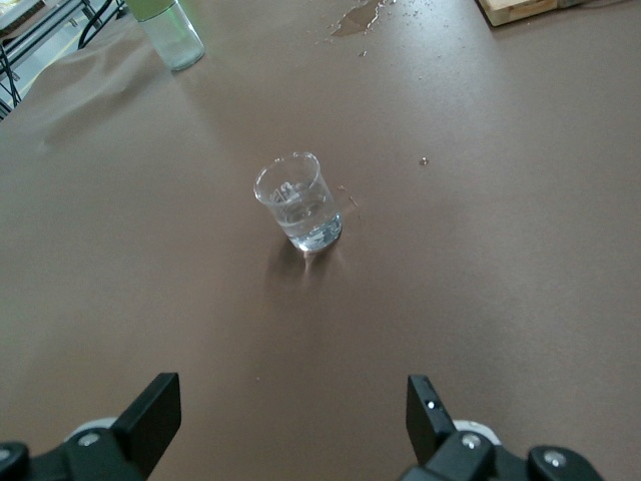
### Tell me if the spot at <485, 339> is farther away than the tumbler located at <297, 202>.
nope

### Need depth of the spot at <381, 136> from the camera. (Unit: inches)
around 14.1 inches

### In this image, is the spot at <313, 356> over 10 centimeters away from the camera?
yep

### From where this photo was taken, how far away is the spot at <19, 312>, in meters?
around 0.379 meters

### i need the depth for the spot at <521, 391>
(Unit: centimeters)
around 19.5 centimeters

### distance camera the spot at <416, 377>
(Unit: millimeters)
around 146 millimeters

